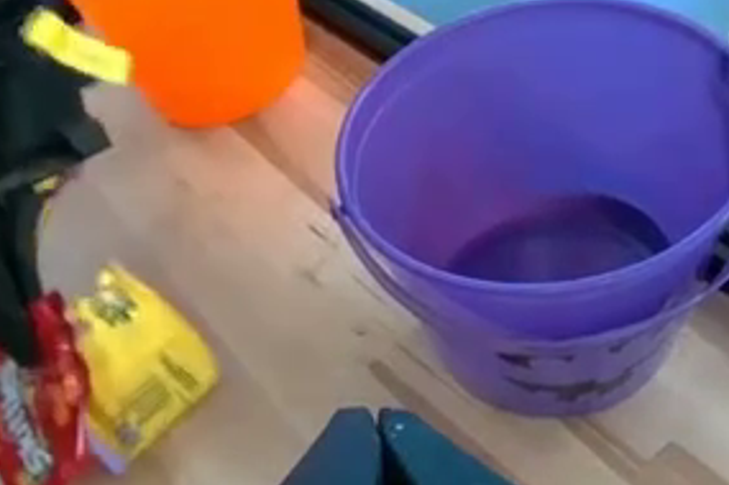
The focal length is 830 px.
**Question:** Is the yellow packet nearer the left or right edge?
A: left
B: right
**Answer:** A

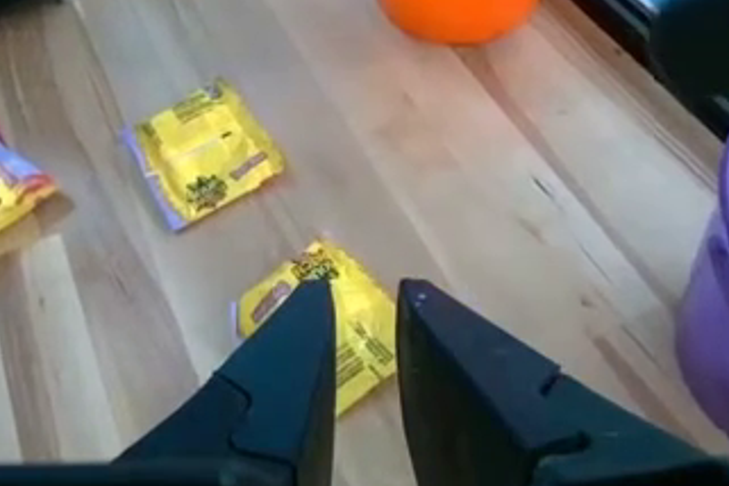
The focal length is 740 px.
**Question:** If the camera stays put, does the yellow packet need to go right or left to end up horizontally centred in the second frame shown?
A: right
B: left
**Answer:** A

